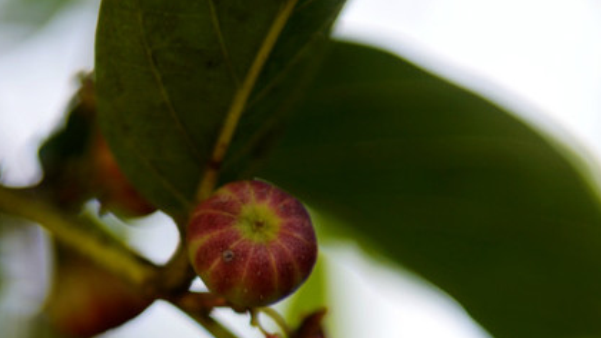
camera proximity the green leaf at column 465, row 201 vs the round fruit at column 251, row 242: The round fruit.
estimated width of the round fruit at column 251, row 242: 1.4 cm.
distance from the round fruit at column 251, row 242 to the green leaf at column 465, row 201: 7.8 cm.
